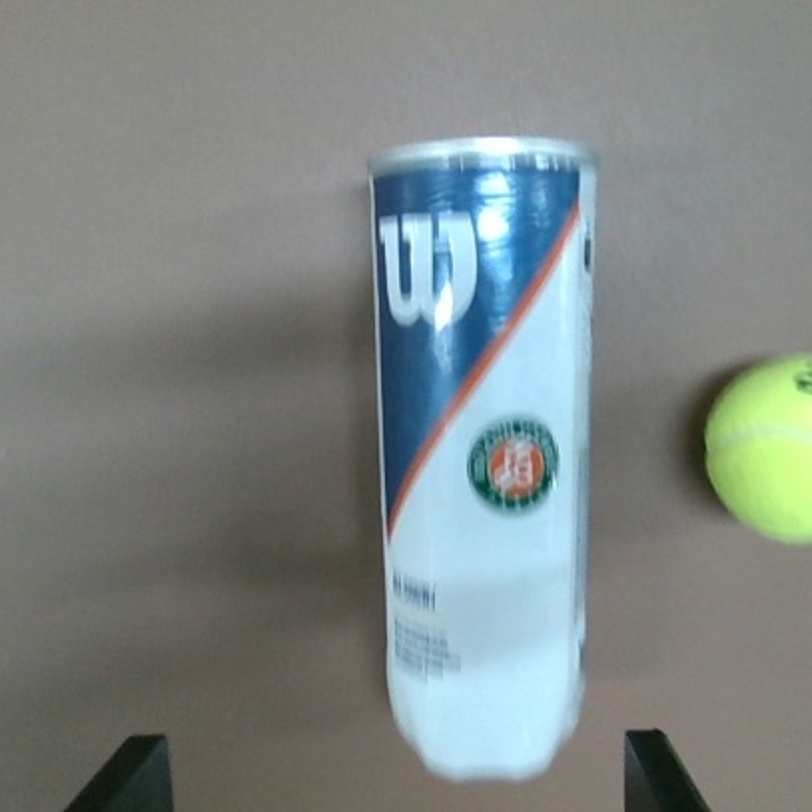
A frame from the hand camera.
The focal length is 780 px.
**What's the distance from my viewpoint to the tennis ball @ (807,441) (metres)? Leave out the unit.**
0.252

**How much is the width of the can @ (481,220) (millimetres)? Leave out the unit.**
67

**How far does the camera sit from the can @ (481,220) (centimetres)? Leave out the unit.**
21.7

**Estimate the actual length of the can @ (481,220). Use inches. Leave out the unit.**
8.3

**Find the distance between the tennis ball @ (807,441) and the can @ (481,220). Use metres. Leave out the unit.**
0.129

